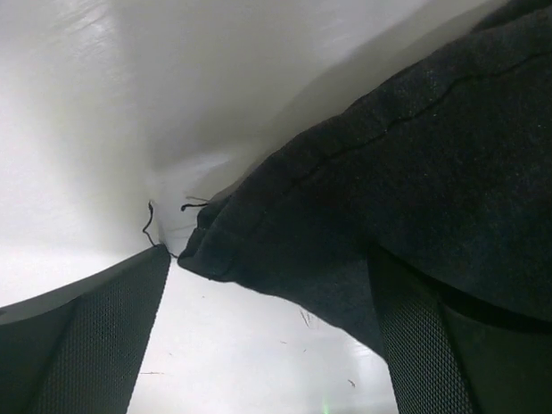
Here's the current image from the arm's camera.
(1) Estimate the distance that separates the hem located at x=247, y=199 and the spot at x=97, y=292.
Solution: Around 0.054m
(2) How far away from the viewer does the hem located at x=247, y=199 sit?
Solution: Around 0.121m
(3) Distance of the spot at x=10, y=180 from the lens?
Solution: Around 0.125m
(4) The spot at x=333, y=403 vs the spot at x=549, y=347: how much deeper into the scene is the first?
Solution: Around 0.254m
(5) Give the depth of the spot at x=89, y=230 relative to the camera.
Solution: Around 0.144m
